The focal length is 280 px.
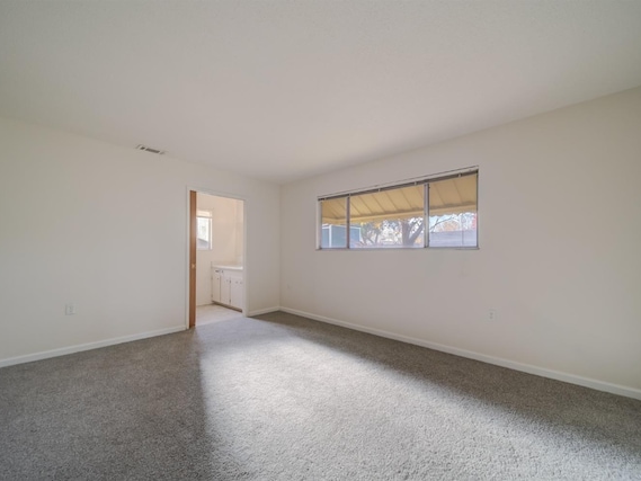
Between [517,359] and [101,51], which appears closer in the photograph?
[101,51]

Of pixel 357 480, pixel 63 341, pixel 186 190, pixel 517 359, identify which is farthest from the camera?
pixel 186 190

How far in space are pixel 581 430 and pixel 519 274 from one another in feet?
4.33

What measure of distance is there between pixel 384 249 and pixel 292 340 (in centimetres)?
174

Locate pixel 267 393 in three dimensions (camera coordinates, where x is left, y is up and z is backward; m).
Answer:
(0.43, -1.26, -2.31)

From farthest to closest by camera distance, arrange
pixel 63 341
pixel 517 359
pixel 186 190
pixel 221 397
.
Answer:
pixel 186 190 → pixel 63 341 → pixel 517 359 → pixel 221 397

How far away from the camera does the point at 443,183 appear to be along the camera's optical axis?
3.34 meters

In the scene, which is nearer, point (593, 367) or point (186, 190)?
point (593, 367)

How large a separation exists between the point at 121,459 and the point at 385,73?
2.97 m

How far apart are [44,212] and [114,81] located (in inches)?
74.3

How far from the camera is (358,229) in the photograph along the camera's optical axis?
4314 mm

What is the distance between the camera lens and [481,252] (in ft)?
9.64

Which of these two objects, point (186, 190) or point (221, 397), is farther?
point (186, 190)

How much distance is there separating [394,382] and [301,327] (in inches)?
79.9

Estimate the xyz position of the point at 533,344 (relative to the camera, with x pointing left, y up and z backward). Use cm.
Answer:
(-205, -99, -258)

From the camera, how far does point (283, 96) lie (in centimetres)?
238

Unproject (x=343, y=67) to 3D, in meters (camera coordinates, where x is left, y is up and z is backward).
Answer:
(-0.17, 1.24, -1.98)

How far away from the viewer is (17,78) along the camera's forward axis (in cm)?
224

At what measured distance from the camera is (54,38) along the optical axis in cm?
181

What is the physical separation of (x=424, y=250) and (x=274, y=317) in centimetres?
286

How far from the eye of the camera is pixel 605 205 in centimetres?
224

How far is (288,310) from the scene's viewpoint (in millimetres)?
5279

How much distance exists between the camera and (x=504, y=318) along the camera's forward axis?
9.07ft
